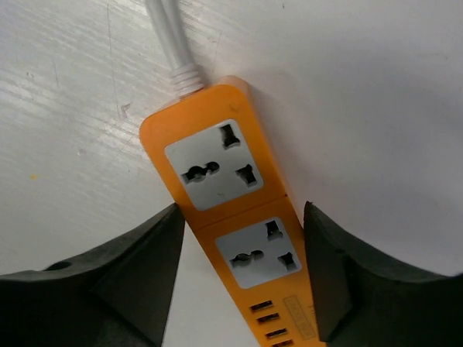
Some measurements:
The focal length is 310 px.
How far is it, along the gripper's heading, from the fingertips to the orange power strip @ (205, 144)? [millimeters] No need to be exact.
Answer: 5
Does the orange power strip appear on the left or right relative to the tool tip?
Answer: left
